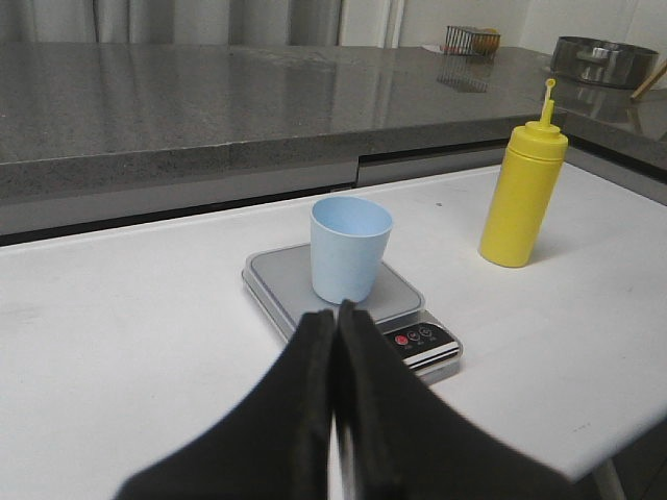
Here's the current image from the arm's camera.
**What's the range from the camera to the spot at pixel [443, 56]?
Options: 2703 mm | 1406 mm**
1406 mm

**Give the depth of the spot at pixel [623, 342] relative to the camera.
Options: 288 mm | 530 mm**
530 mm

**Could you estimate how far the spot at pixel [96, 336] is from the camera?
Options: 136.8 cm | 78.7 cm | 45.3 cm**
45.3 cm

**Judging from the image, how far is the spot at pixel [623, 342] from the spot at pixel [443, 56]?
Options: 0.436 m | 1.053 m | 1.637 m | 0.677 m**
1.053 m

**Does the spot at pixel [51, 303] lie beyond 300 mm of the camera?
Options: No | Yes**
Yes

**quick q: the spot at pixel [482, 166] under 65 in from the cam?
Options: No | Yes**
Yes

